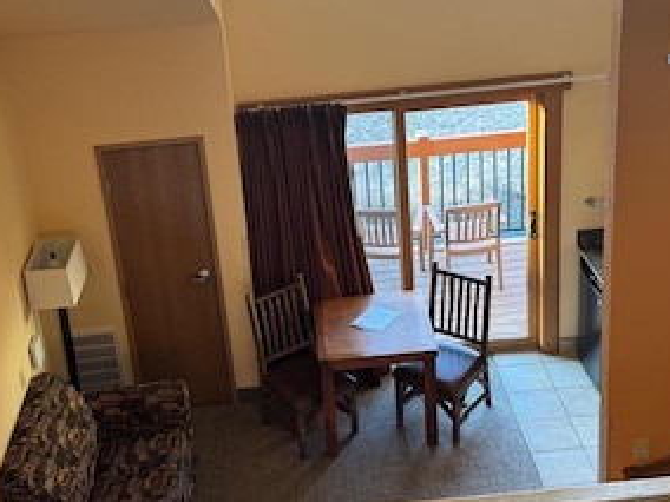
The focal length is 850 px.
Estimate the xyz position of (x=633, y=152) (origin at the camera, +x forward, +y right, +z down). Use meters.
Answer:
(3.23, 1.14, -0.38)

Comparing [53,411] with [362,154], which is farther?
[362,154]

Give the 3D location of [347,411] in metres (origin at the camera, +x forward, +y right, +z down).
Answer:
(5.47, 0.08, 1.00)

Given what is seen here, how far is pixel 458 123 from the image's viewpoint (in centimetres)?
570

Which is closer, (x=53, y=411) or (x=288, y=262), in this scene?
(x=53, y=411)

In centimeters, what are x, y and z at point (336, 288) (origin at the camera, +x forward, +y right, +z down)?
(571, 1, 24)

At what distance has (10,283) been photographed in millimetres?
4733

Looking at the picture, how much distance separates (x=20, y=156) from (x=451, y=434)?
3171 mm

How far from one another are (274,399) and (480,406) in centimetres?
135

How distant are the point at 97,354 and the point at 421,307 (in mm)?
2178

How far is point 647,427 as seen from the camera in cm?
375

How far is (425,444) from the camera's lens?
532 centimetres

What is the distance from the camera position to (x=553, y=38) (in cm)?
532

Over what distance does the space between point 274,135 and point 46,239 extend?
1.58 metres

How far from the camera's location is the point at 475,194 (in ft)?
19.9

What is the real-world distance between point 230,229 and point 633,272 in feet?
9.10

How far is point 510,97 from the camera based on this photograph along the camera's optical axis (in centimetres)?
547

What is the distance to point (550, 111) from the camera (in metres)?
5.49

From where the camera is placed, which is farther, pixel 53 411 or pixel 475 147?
pixel 475 147

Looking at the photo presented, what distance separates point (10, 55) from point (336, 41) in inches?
77.4

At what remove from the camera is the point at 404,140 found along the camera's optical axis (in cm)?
556
